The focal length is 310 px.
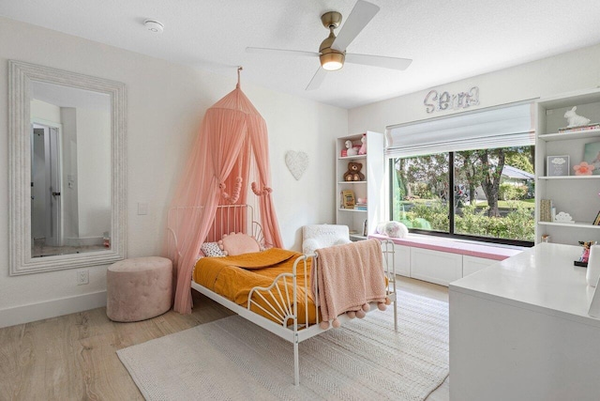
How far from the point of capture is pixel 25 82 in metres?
2.64

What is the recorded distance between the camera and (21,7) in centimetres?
240

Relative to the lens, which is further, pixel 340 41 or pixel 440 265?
pixel 440 265

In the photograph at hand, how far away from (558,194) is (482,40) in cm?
178

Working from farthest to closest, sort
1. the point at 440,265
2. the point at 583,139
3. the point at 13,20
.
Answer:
the point at 440,265 > the point at 583,139 > the point at 13,20

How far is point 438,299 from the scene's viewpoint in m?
3.39

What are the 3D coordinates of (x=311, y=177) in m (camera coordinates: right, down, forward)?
(0.18, -0.37, 4.77)

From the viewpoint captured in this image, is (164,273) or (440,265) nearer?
(164,273)

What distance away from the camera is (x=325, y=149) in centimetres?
497

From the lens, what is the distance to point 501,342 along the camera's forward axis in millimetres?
1110

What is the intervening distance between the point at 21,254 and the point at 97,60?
1901 mm

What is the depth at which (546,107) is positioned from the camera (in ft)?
10.4

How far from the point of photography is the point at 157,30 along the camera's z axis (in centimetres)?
266

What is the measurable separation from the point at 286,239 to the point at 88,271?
2374 mm

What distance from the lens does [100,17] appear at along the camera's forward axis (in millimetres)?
2504

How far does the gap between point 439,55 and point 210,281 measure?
3.16m

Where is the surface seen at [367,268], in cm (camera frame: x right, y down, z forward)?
(51, 51, 231)

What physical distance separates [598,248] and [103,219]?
12.1ft

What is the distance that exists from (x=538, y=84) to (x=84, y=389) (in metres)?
4.78

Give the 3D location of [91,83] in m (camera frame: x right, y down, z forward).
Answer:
(-2.01, -1.13, 2.94)

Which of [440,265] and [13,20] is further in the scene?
[440,265]

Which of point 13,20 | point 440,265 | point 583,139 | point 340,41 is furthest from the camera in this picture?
point 440,265

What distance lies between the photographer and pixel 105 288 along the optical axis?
310cm
